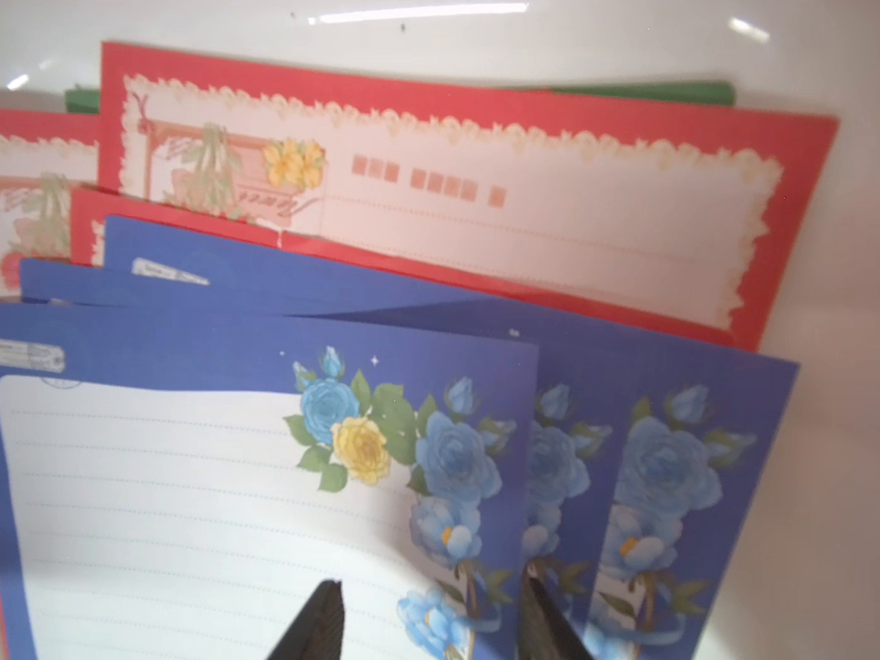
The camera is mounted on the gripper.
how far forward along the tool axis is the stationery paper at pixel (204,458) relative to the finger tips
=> 3.1 centimeters.
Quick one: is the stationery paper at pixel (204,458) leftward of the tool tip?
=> Yep.
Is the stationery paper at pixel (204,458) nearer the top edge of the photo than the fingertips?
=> Yep.
